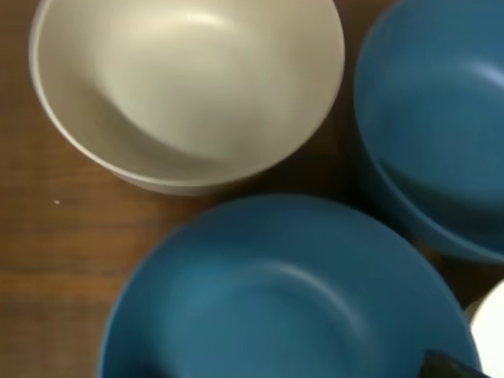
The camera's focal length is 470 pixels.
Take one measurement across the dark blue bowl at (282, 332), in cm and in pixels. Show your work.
True span ≈ 16.2 cm
Opposite edges: (106, 334), (470, 334)
Span in the image = 470 - 106 = 364 px
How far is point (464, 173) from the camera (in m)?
0.29
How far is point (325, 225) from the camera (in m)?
0.23
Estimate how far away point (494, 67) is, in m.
0.30
